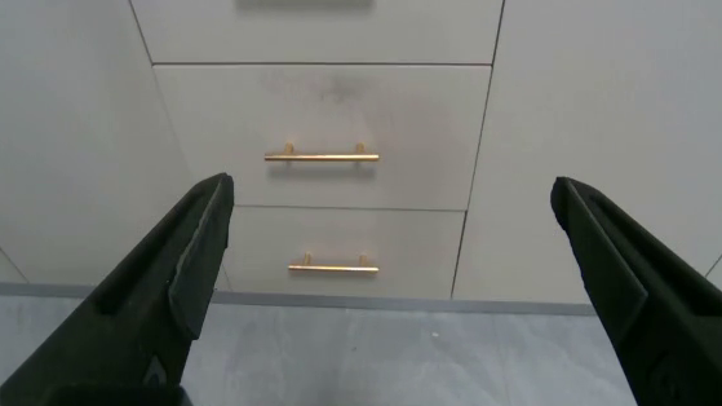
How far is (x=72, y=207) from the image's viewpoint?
2.146 ft

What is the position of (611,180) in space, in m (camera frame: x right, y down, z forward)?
(0.332, -0.030, 0.555)

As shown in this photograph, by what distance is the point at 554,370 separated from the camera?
741mm

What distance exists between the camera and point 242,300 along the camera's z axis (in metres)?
0.856

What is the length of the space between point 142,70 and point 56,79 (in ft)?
0.376

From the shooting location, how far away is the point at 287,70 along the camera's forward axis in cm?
48.0

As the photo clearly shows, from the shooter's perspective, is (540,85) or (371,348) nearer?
(540,85)

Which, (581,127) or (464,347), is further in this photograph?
(464,347)

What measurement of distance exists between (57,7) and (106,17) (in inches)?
2.02

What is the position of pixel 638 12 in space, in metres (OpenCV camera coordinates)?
(0.279, -0.192, 0.418)

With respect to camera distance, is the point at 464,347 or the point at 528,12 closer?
the point at 528,12

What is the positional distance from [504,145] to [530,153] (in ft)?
0.120

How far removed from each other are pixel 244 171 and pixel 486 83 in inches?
12.99

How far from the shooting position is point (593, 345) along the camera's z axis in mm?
772

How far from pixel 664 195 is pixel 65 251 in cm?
94.3

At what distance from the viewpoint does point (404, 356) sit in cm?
76.7

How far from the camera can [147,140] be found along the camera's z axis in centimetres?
55.3

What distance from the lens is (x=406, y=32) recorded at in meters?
0.445

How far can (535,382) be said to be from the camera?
727mm

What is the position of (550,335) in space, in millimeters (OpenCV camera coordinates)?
(356, 249, 789)

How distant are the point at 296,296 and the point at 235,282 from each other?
137 millimetres
